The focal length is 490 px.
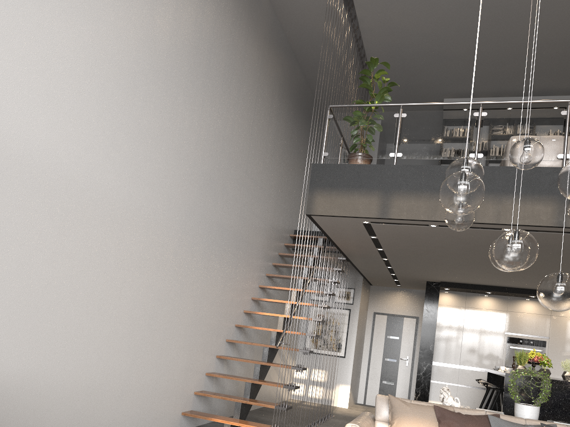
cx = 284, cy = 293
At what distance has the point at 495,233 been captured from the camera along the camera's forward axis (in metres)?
5.30

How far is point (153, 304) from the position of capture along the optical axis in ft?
16.0

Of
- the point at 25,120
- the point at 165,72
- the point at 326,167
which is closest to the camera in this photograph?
the point at 25,120

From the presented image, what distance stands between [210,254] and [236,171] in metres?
1.27

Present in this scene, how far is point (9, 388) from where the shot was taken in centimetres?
332

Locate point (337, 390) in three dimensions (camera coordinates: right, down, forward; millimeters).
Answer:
(1043, 1951, 9760)

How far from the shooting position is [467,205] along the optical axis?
8.39 feet

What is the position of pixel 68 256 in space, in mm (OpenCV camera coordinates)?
(-1657, -281, 3724)

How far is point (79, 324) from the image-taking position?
3917mm

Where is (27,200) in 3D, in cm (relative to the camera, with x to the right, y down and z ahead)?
(-175, -63, 332)

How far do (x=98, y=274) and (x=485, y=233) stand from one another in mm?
3990

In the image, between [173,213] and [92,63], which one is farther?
[173,213]

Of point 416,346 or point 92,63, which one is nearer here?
point 92,63

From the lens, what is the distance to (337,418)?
8202 mm

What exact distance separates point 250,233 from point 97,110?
3447 mm

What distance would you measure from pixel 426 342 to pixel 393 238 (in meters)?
3.66

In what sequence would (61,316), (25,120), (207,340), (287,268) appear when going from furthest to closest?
(287,268) > (207,340) > (61,316) > (25,120)

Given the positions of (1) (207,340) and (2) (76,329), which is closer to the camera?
(2) (76,329)

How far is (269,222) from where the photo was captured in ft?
25.6

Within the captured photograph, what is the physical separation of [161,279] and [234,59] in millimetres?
3047

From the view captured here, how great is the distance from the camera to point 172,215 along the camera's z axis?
5062 millimetres

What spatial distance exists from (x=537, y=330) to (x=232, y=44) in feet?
23.4

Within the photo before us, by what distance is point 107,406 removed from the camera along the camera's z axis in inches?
171
